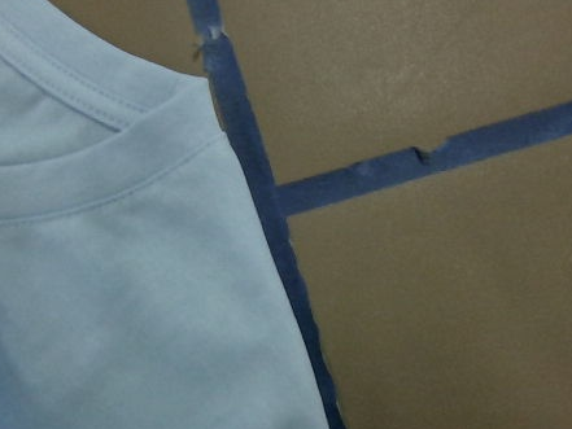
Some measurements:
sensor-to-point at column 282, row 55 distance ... 19.2 centimetres
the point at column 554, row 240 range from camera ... 16.9 centimetres
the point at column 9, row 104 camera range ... 19.1 centimetres
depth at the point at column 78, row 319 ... 16.9 centimetres
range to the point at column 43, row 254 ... 17.6 centimetres
